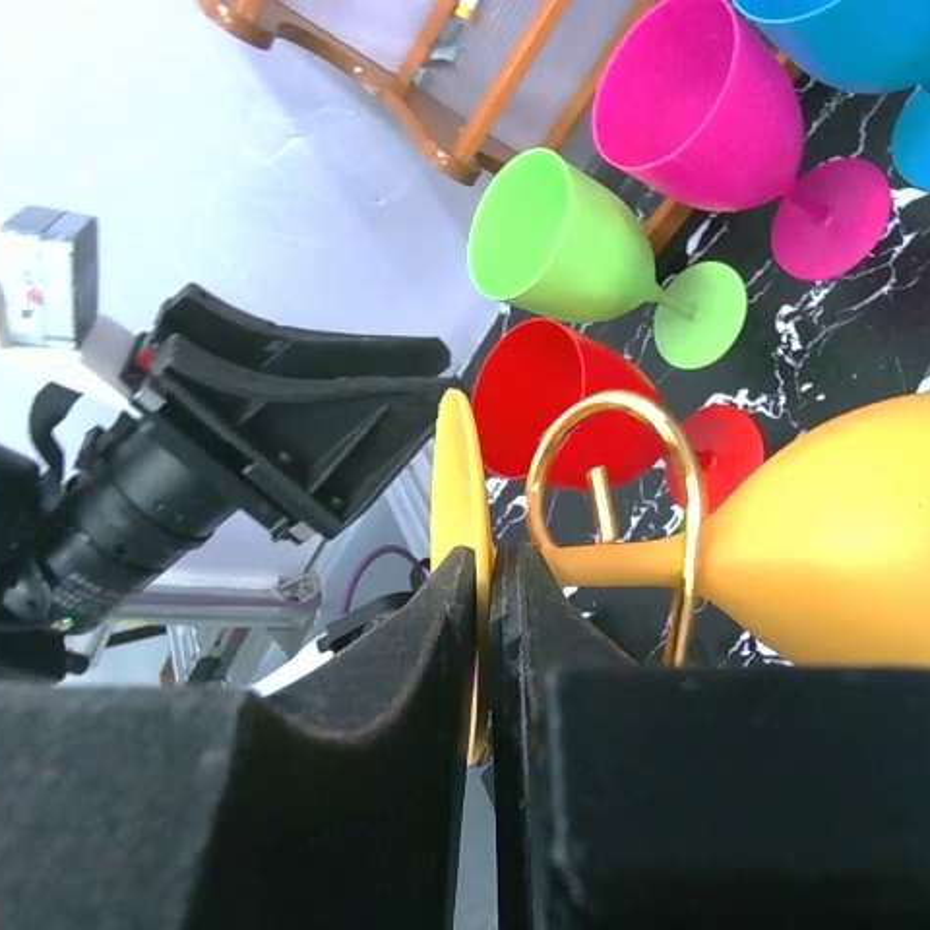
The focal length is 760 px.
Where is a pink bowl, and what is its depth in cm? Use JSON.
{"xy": [700, 144], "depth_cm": 32.9}
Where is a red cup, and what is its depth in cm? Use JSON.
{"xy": [545, 367], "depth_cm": 41.8}
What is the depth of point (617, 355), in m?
0.38
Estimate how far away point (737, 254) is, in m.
0.50
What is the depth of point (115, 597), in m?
0.32
